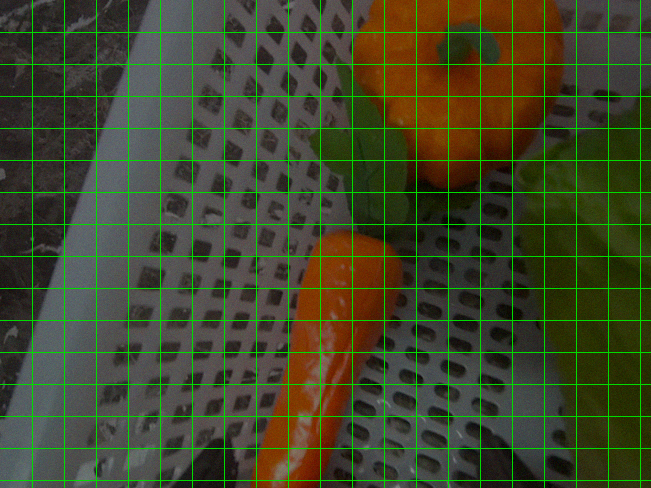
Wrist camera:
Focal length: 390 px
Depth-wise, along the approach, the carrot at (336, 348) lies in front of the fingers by fifty-two millimetres.
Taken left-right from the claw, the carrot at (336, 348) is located four millimetres left.
